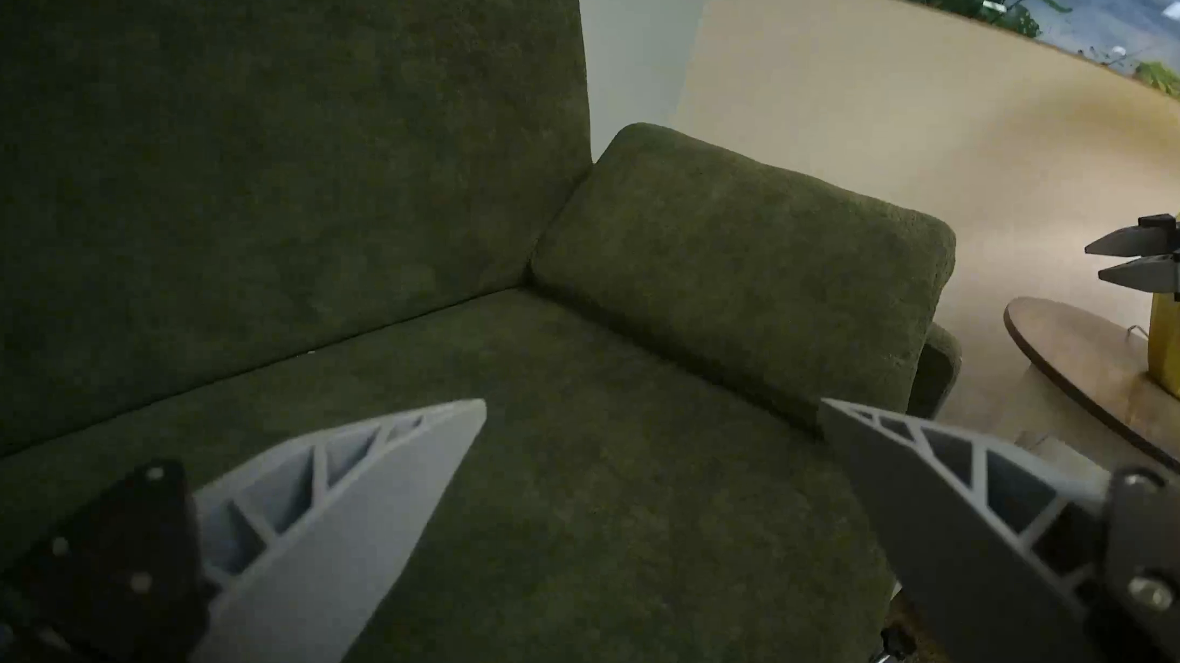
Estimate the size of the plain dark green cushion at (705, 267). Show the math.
Actual span: about 46.9 cm
Opposite edges: (557, 218), (924, 340)
Span in pixels = sqrt((924 - 557)^2 + (340 - 218)^2) = 387 px
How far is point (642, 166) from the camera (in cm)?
68.8
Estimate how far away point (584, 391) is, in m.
0.542
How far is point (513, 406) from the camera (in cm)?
49.9
